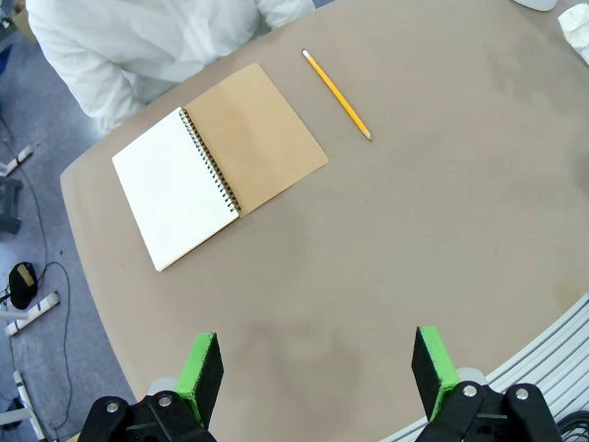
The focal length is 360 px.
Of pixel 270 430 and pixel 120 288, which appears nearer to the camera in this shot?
pixel 270 430

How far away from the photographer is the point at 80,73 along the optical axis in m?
0.46

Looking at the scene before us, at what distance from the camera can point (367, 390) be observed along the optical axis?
0.40 m

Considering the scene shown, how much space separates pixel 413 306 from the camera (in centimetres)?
41.3

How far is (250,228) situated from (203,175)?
103 mm

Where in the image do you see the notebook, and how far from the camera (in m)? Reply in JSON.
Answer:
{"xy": [220, 164], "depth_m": 0.492}

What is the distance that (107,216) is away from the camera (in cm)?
51.3

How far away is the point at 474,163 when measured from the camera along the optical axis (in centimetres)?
43.5

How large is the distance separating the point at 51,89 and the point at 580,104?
2.49m

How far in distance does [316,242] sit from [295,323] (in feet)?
0.34

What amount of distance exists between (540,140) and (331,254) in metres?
0.35

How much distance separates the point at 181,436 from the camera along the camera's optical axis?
0.260 ft

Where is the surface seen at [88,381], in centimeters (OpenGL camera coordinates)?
(-97.6, -75.1, -138.4)

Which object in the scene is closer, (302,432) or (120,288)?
(302,432)

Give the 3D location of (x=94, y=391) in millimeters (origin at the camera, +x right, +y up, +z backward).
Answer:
(-943, -798, -1370)

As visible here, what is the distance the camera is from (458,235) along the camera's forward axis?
42.1cm

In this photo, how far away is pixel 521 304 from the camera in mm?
388

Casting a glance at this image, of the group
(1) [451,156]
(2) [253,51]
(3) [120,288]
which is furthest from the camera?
(2) [253,51]
